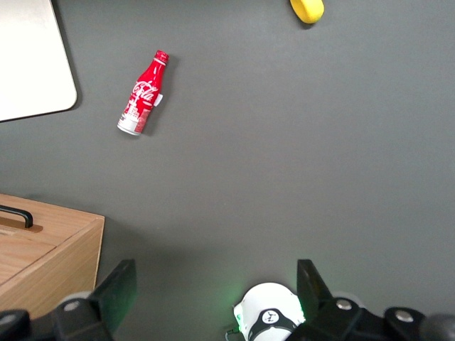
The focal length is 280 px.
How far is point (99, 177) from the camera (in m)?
0.658
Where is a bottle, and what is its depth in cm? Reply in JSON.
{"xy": [146, 96], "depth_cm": 57.6}
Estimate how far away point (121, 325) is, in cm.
73.5
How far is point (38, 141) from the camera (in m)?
0.641
